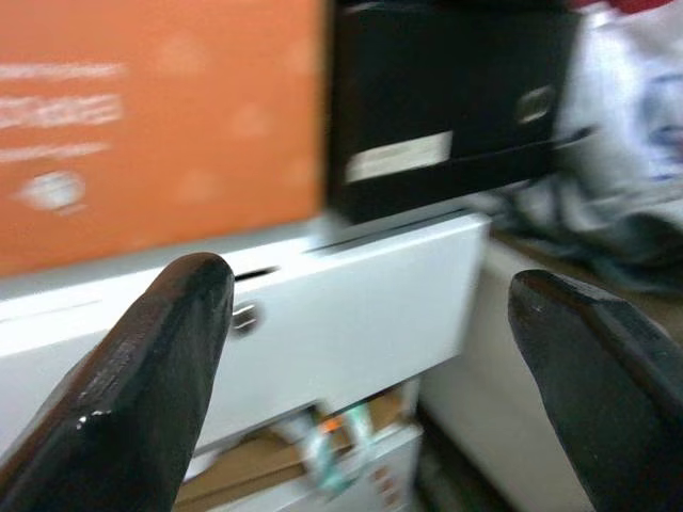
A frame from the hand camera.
Depth of pixel (65, 236) from the viewer? -> approximately 22.1 centimeters
From this vantage point, how far off is pixel (159, 380)? -> approximately 6.2 centimeters
Who is nearer to the camera, pixel (636, 387) or pixel (317, 477)? -> pixel (636, 387)
Find the distance between pixel (621, 453) and the camera. -> approximately 6.4 centimeters
